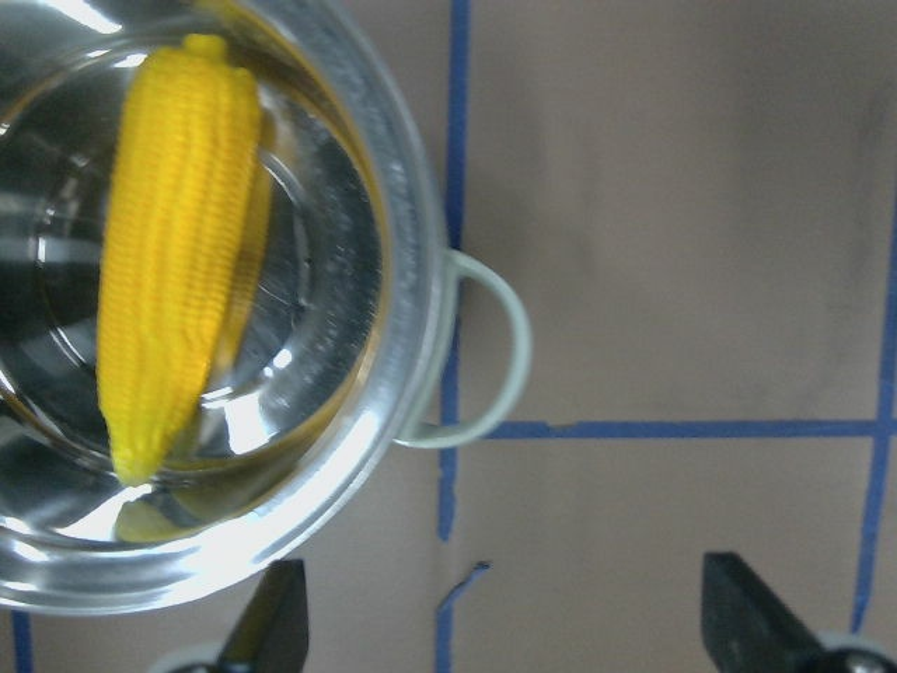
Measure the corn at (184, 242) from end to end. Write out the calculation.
Real span ≈ 17.6 cm
Opposite edges: (157, 468), (209, 35)
Span in pixels = sqrt((209 - 157)^2 + (468 - 35)^2) = 436 px
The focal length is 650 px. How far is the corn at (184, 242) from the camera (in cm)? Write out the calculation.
Depth = focal length * real span / span in pixels = 650 * 17.6 / 436 = 26.2 cm
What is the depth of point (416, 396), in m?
0.226
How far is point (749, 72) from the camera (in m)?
0.337
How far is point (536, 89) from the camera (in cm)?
33.6
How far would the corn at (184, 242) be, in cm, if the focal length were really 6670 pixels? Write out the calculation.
Depth = focal length * real span / span in pixels = 6670 * 17.6 / 436 = 269.2 cm
